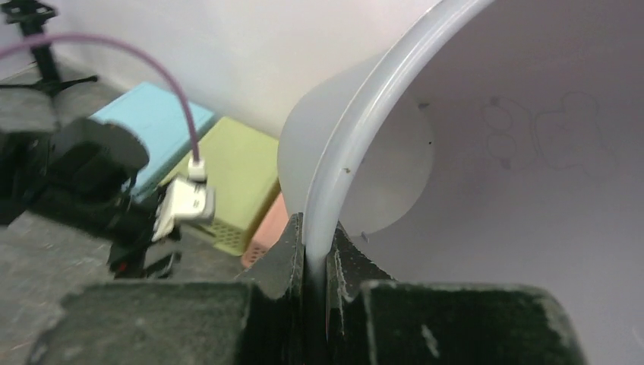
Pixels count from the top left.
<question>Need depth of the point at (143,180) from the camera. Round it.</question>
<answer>approximately 62 cm</answer>
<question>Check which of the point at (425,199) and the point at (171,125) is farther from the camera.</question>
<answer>the point at (171,125)</answer>
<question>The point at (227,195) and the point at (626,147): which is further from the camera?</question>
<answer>the point at (227,195)</answer>
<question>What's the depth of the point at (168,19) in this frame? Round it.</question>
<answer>approximately 72 cm</answer>
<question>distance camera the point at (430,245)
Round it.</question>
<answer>approximately 21 cm</answer>
